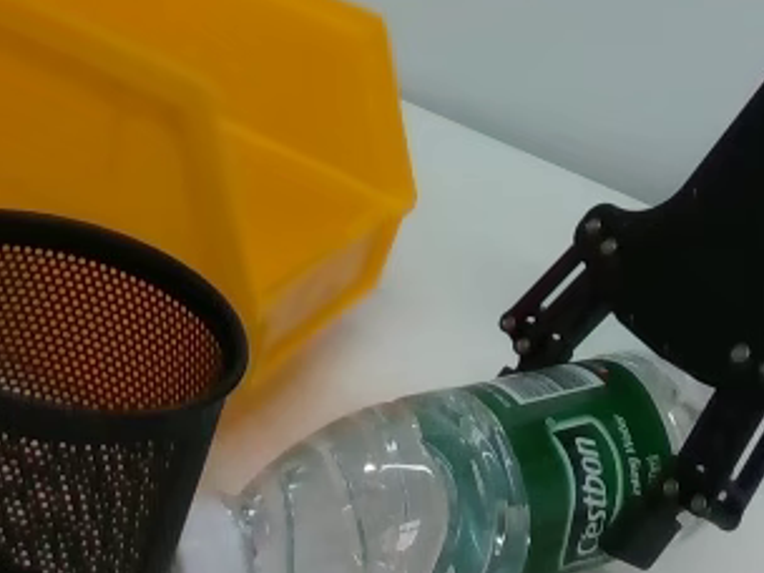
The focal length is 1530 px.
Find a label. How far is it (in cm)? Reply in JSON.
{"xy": [586, 431], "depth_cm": 42.7}
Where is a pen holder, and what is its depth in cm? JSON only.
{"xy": [38, 373], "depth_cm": 36.6}
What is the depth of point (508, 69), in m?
0.869
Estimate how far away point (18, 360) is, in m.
0.364
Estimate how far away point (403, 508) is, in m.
0.395
